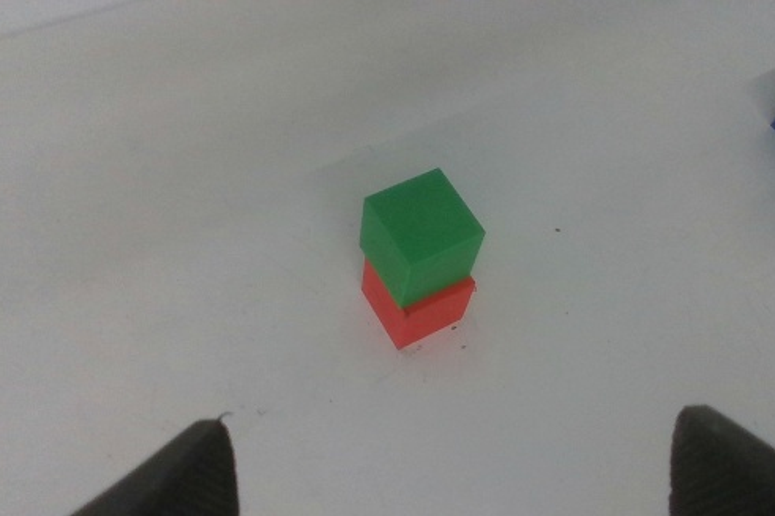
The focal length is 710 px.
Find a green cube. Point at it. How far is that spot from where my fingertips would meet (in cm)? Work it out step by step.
Where the fingertips would meet: pixel (459, 457), depth ≈ 11.9 cm
Green cube: pixel (420, 235), depth ≈ 38.0 cm
Ahead = object depth − fingertip depth = 38.0 − 11.9 = 26.1 cm
Right of the fingertips ≈ -1.3 cm
Down from the fingertips ≈ -5.5 cm
Straight-line distance = √(ahead² + right² + down²) = √(26.1² + (-1.3)² + (-5.5)²) = 26.7 cm
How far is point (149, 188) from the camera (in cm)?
49.3
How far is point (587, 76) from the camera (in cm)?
59.5
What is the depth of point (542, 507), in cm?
41.8
